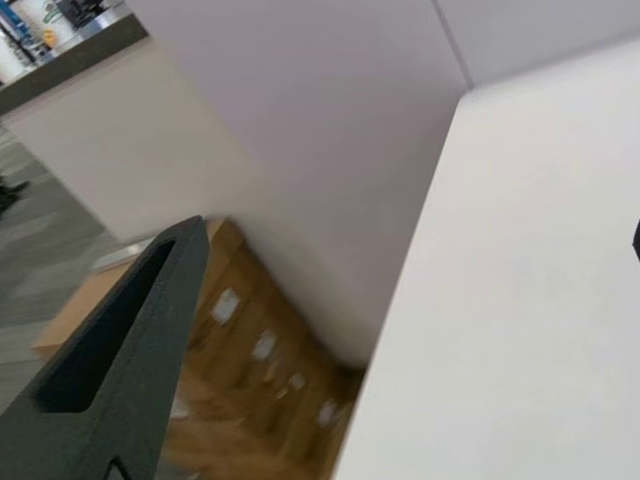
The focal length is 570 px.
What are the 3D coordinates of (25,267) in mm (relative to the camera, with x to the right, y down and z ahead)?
(-1874, 182, 3868)

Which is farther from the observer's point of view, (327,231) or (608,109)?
(327,231)

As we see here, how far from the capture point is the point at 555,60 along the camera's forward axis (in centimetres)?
69.2

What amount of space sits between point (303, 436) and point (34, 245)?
3416 millimetres

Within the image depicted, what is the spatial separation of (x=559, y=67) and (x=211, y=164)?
652 mm

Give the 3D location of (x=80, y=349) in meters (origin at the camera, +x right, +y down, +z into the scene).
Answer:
(-0.036, 0.017, 0.089)

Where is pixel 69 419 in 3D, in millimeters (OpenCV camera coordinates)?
(-32, 23, 76)

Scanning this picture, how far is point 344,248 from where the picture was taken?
110.1 cm

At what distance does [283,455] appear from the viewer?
1261mm

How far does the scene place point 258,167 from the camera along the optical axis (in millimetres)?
1031

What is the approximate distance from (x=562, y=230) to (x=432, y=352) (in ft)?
0.510

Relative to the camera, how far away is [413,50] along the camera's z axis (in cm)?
75.5

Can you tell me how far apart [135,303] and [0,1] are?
4774mm

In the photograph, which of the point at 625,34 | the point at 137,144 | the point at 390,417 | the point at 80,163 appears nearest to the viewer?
the point at 390,417

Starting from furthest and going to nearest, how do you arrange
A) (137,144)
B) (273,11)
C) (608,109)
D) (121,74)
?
(137,144) > (121,74) > (273,11) > (608,109)

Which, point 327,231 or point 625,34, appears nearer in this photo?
point 625,34

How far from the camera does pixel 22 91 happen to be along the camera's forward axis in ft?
3.719

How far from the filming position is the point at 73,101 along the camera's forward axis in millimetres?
1105

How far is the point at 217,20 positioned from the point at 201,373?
63.3 centimetres

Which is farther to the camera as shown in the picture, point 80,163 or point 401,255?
point 80,163

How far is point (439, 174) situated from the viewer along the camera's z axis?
639 millimetres

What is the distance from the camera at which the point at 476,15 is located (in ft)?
2.268

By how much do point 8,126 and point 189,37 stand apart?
56.3 cm
